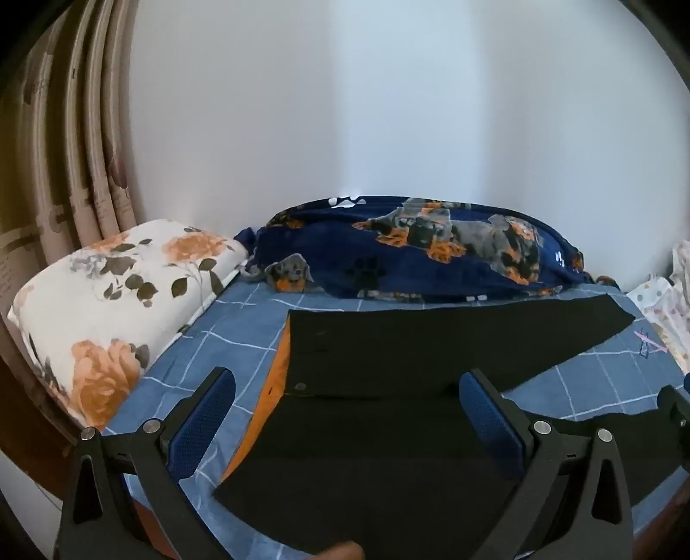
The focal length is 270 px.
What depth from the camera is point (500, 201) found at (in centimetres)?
58.5

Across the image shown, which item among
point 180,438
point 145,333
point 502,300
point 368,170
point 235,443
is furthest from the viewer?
point 368,170

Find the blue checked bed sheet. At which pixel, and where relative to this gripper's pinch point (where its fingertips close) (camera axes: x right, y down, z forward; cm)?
[207,345], offset (-24.5, 5.8, 29.2)

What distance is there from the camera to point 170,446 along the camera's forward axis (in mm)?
56

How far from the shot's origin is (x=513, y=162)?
0.527 m

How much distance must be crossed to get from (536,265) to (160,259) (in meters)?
0.866

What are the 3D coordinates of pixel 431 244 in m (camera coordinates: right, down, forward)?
(0.171, -0.096, 0.508)

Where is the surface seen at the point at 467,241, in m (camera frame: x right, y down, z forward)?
(0.250, -0.107, 0.500)

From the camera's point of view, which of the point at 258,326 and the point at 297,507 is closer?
the point at 297,507

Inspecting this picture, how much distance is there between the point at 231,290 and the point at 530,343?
637mm

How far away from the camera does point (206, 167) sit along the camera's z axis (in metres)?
0.637

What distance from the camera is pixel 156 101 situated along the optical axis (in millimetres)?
514

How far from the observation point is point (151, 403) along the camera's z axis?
303mm

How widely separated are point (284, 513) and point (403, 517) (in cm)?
11.3

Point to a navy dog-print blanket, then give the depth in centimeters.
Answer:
(410, 259), 50.5 centimeters

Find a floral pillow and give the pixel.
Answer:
[108, 302]

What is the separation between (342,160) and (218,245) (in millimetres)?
383

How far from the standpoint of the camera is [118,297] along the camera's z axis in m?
0.391

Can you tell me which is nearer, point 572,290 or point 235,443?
point 235,443

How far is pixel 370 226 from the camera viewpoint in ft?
1.814
